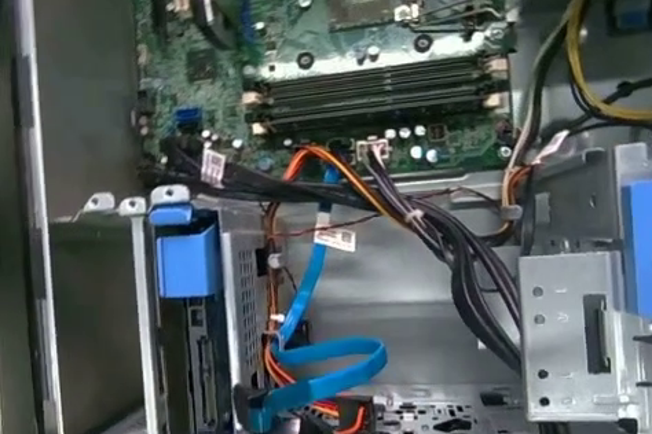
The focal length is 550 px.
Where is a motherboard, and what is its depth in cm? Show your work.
Position in the image: (348, 32)
Opposite edges: (138, 42), (512, 42)
Size in pixels = 512 - 138 = 374 px
Physical size ≈ 24.9 cm
Depth = focal length · physical size / size in pixels = 550 · 24.9 / 374 = 36.6 cm
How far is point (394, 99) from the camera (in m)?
0.343
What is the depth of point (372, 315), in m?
0.373
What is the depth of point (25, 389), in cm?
23.8
